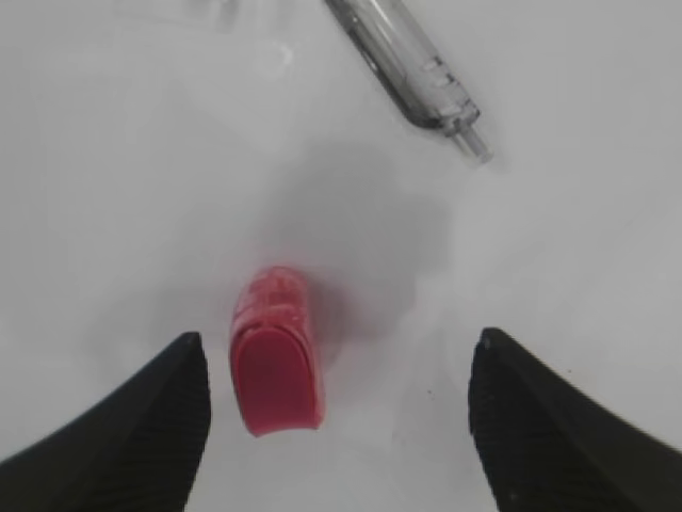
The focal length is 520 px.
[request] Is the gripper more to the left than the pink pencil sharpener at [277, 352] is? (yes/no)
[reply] No
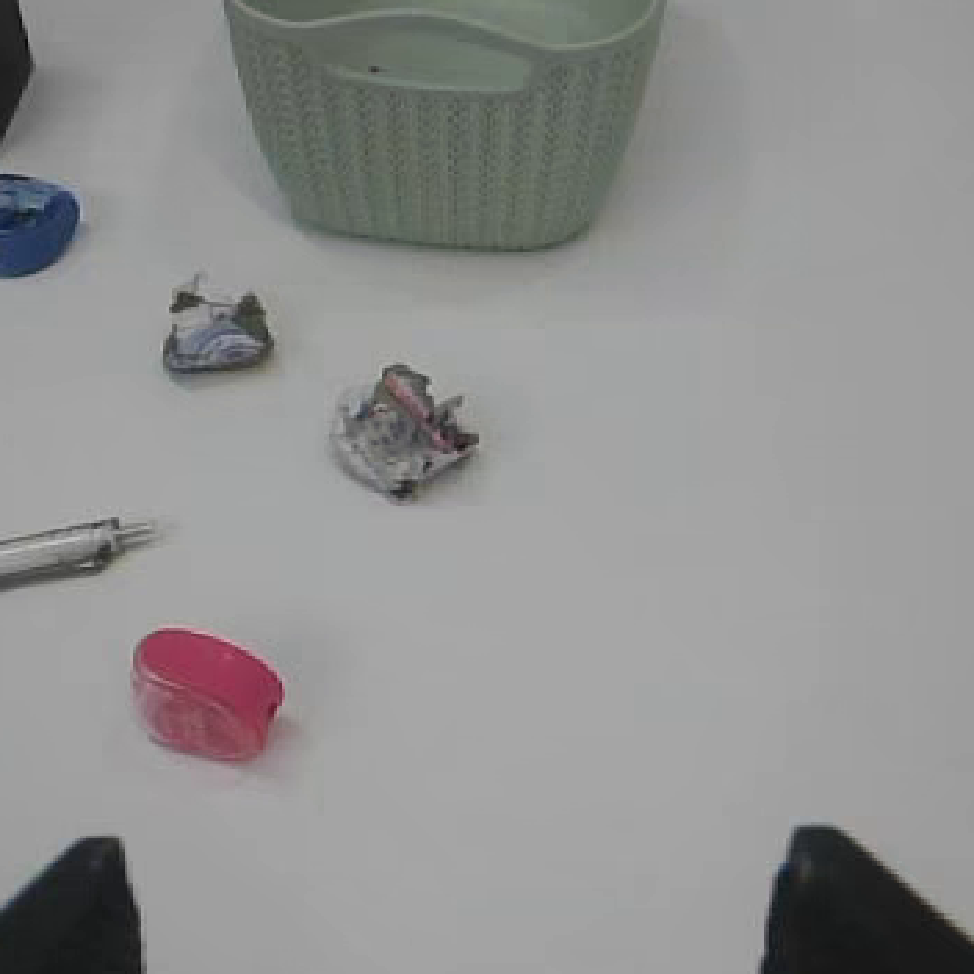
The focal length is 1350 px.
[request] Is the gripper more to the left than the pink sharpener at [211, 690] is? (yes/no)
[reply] No
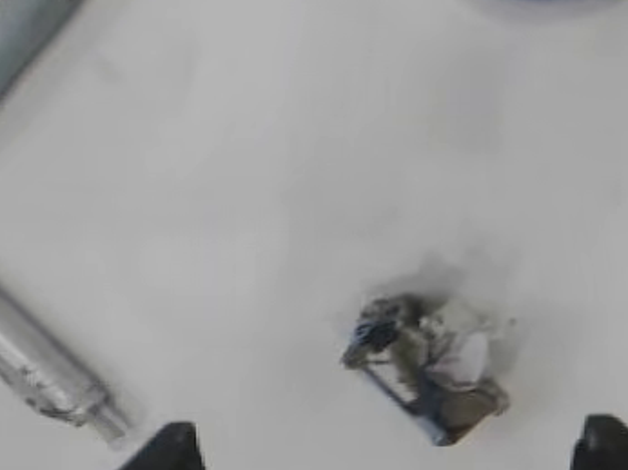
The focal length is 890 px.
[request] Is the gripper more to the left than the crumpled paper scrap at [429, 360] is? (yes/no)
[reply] Yes
